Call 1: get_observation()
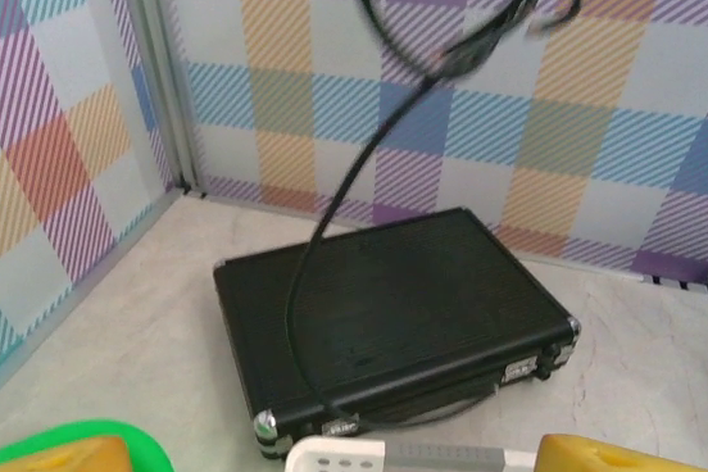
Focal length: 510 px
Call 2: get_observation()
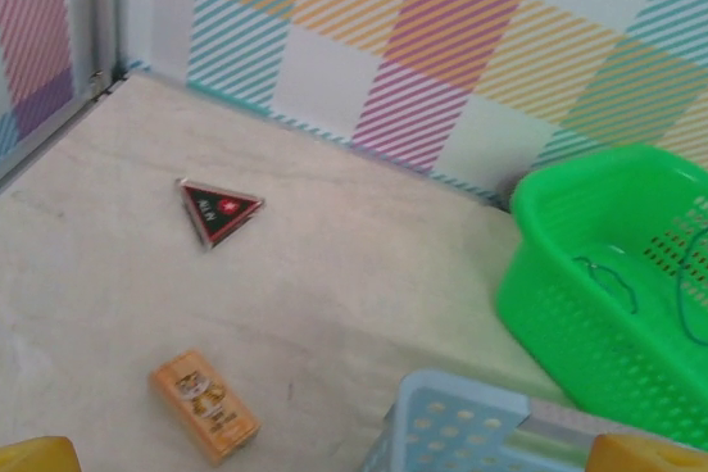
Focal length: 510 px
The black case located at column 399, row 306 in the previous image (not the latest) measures 29.2 centimeters across.
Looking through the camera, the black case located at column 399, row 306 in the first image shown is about 46.2 centimeters away.
